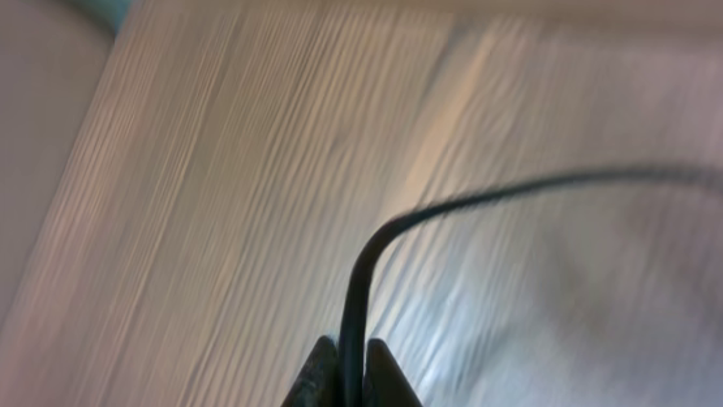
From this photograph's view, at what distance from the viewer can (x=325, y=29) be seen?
1.210 ft

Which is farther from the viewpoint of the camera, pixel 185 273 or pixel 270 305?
pixel 185 273

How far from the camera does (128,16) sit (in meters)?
0.466

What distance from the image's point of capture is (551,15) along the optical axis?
30.0 centimetres

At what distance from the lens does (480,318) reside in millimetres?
282

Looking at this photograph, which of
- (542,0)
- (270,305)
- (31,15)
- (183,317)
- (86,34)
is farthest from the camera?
(86,34)

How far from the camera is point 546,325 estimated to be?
0.268m

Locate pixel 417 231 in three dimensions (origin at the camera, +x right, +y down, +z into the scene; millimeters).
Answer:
(41, 20, 309)

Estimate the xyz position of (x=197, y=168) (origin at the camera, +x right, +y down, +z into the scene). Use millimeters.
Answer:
(-153, -32, 393)

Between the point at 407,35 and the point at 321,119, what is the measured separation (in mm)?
97

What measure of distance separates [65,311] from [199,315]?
6.64 inches

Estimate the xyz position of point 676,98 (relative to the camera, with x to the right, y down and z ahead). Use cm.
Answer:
(19.8, -6.6, 26.4)

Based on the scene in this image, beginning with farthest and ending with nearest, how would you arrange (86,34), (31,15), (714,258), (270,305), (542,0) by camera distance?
(86,34) → (31,15) → (270,305) → (542,0) → (714,258)

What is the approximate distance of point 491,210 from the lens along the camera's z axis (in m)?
0.292

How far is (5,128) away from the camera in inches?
15.78

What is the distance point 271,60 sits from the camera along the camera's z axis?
0.384 metres

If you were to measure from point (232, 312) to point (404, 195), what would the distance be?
6.83 inches

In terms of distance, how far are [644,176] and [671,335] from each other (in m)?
0.096

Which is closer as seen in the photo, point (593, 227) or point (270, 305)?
point (593, 227)

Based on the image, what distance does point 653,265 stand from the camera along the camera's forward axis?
0.253 meters

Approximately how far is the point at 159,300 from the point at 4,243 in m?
0.192

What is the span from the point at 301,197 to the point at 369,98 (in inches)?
3.84

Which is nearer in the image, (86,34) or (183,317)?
(183,317)
